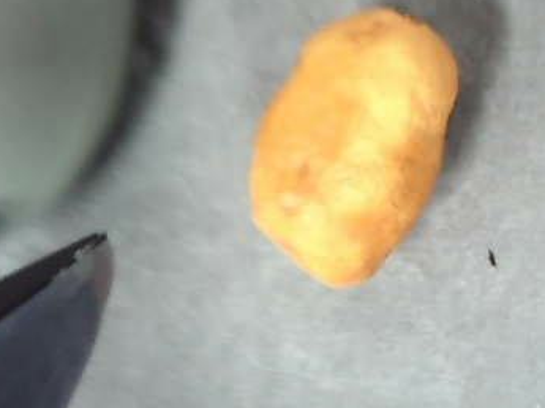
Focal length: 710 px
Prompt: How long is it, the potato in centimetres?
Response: 8.5 cm.

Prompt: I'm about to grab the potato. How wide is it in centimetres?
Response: 6.0 cm.

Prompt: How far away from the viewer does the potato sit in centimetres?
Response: 21.5 cm.

